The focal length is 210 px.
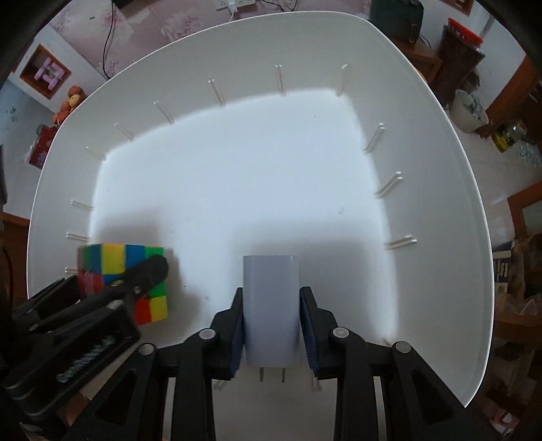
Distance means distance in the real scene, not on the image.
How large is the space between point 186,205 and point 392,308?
0.556ft

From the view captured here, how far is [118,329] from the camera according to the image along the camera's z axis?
2.51 inches

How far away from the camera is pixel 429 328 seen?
0.087 metres

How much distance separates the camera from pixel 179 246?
0.150 metres

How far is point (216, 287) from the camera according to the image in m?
0.141

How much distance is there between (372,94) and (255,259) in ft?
0.464

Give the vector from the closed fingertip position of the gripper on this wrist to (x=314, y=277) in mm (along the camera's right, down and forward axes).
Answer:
(25, -12, 4)

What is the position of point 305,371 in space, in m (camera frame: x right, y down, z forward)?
(0.022, 0.091, 0.124)

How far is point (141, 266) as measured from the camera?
0.359ft

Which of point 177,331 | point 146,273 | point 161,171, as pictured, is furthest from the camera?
point 161,171

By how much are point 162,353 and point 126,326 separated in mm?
21

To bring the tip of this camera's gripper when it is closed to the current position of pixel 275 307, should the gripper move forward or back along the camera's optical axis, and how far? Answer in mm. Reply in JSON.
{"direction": "back", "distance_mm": 37}

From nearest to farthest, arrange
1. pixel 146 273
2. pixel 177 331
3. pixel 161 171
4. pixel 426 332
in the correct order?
pixel 426 332, pixel 146 273, pixel 177 331, pixel 161 171

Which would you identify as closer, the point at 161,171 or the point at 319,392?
the point at 319,392

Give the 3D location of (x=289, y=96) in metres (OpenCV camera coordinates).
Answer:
(0.013, -0.130, 0.157)

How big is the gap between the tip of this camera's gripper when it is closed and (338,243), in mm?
54

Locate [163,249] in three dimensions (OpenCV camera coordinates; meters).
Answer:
(-0.084, 0.007, 0.143)

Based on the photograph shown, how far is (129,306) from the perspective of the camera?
7.9 centimetres

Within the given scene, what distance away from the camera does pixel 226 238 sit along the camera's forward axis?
0.146 meters

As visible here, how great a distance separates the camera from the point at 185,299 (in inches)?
5.60

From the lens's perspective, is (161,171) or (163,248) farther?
(161,171)

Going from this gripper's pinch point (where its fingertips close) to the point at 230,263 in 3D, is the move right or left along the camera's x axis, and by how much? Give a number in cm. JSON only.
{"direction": "left", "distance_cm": 3.2}

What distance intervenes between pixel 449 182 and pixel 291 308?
95 mm

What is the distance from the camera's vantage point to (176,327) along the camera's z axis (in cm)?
14.0

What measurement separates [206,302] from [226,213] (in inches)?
2.59

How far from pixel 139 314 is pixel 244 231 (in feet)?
0.299
